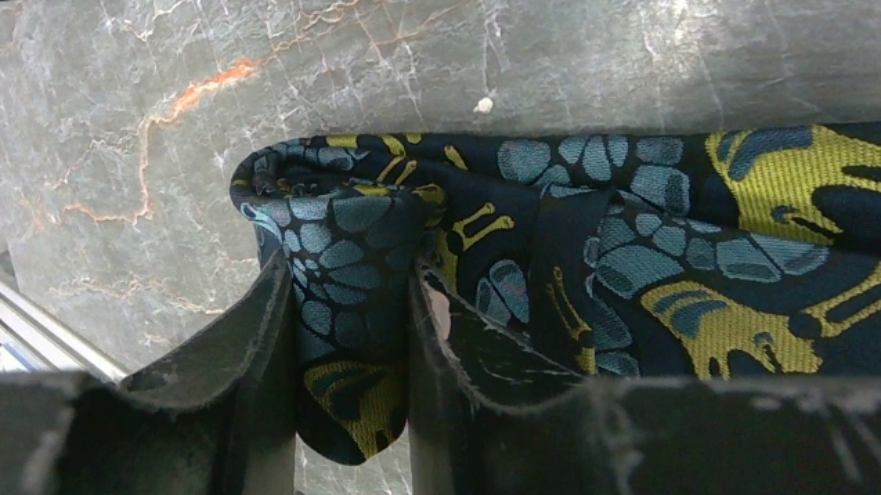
Straight-line range from the fingertips to the fabric located at (717, 255): 3.1 inches.
